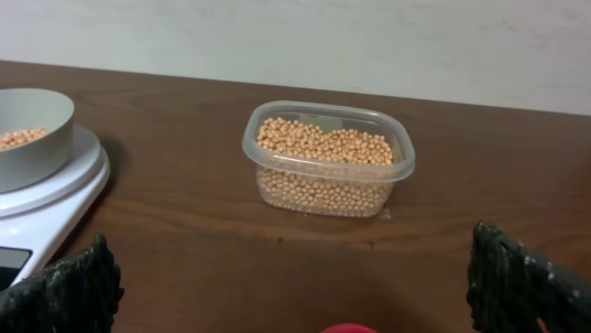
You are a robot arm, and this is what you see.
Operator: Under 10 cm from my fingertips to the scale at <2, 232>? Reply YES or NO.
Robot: NO
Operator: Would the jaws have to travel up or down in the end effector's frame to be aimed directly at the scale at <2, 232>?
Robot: down
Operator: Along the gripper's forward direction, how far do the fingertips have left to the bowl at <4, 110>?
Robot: 24.9 cm
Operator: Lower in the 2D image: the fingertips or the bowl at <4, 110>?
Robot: the fingertips
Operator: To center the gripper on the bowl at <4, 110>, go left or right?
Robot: left
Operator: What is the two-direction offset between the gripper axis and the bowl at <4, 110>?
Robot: left: 27.1 cm, down: 4.4 cm
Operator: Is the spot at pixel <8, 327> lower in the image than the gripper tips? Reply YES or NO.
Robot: YES
